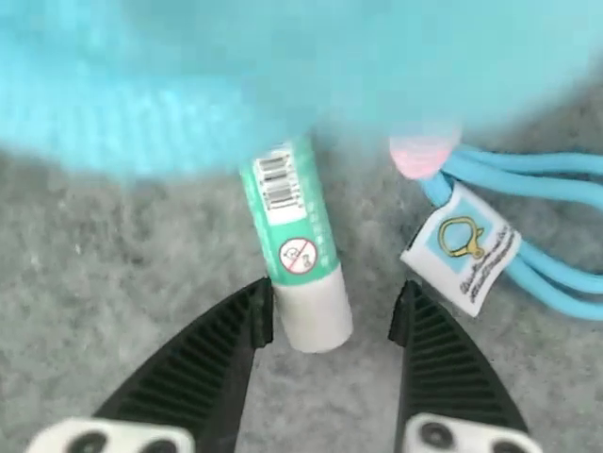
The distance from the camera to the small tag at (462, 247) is 0.13 m.
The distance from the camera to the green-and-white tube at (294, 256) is 0.12 m.
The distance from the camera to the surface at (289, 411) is 0.15 m.
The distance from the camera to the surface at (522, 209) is 0.13 m.
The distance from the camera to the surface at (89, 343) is 0.13 m.
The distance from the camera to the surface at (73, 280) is 0.13 m.
